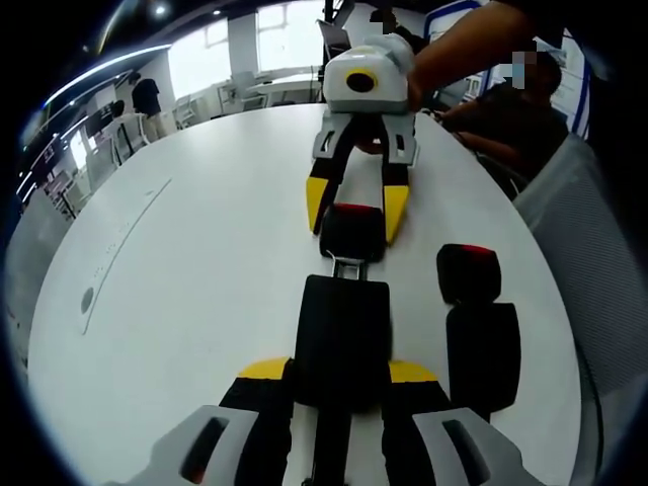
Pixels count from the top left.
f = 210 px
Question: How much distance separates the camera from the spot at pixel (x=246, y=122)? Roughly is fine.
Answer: Roughly 46 centimetres

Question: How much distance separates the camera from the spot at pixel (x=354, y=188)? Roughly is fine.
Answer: Roughly 23 centimetres

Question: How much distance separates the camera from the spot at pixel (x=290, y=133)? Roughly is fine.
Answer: Roughly 36 centimetres

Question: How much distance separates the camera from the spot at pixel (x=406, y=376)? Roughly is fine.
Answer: Roughly 8 centimetres

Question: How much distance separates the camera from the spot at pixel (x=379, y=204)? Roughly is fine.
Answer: Roughly 22 centimetres

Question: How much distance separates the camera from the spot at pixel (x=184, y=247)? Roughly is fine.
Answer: Roughly 18 centimetres

